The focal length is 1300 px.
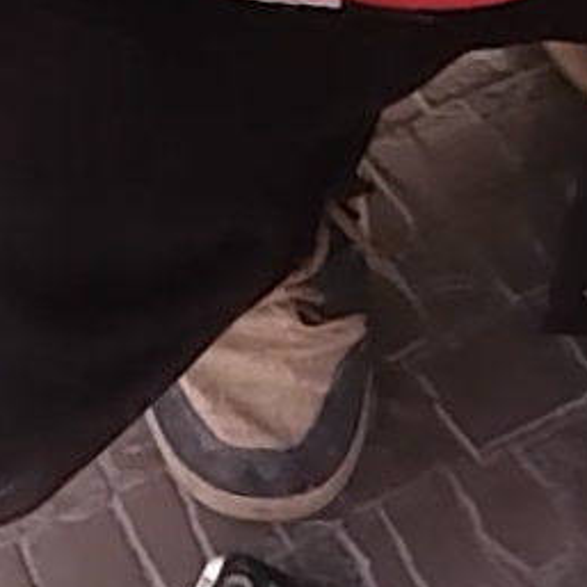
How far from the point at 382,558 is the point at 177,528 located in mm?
90

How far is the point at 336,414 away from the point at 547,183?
180mm

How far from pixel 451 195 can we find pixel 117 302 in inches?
16.94

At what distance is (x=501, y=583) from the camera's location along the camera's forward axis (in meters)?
0.544

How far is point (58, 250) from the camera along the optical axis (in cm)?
24.8

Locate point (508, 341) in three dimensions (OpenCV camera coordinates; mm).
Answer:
(103, 23, 623)

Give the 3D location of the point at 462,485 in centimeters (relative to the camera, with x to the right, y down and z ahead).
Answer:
(7.5, 8.5, 57.3)

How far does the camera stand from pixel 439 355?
2.026ft

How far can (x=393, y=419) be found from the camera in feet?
1.958

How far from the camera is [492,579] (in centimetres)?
54.6

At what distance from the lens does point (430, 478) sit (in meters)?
0.576

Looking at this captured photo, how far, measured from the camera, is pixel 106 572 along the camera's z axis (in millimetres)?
548

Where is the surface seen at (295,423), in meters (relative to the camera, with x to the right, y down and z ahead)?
(0.001, 0.055, 0.546)

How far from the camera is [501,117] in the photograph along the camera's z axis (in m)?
0.701

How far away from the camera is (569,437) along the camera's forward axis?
1.927 ft

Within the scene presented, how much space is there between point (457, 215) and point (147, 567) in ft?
0.803
